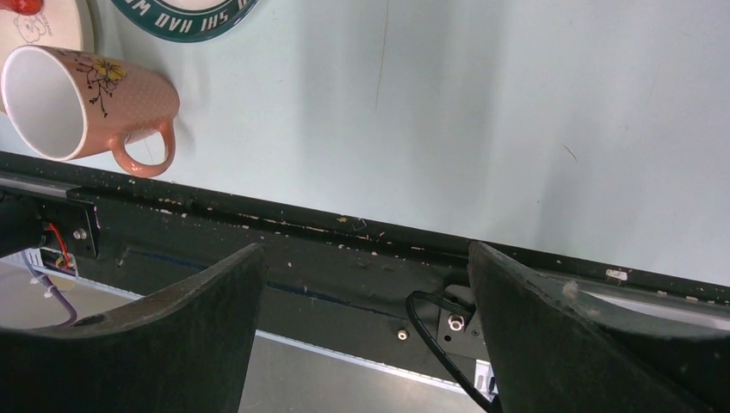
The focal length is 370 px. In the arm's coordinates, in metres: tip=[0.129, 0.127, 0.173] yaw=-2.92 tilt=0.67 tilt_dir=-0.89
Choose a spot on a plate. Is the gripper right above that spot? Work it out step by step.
Plate: at (181, 21)
Going straight down, the gripper lands at: (436, 173)
Gap right in the image ≈ -0.217 m
Gap up in the image ≈ 0.121 m
Image right, in the arm's axes = (cos(yaw), sin(yaw)) = (cos(-2.92), sin(-2.92)) = (-0.976, -0.220)
Image up, in the arm's axes = (-sin(yaw), cos(yaw)) = (0.220, -0.976)
Move = gap right * image right + gap up * image up = -0.217 * (-0.976, -0.220) + 0.121 * (0.220, -0.976) = (0.238, -0.070) m
New position = tip + move = (0.129, 0.127) + (0.238, -0.070) = (0.367, 0.057) m
Length of the move = sqrt(0.238^2 + (-0.070)^2) = 0.248 m
Lined up (within 0.02 m)? 0.248 >= 0.02, so no
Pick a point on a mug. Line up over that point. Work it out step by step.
Mug: at (89, 102)
Going straight down, the gripper lands at: (436, 173)
Gap right in the image ≈ -0.230 m
Gap up in the image ≈ 0.055 m
Image right, in the arm's axes = (cos(yaw), sin(yaw)) = (cos(-2.92), sin(-2.92)) = (-0.976, -0.220)
Image up, in the arm's axes = (-sin(yaw), cos(yaw)) = (0.220, -0.976)
Move = gap right * image right + gap up * image up = -0.230 * (-0.976, -0.220) + 0.055 * (0.220, -0.976) = (0.237, -0.003) m
New position = tip + move = (0.129, 0.127) + (0.237, -0.003) = (0.366, 0.124) m
Length of the move = sqrt(0.237^2 + (-0.003)^2) = 0.237 m
Lined up already (within 0.02 m)? 0.237 >= 0.02, so no
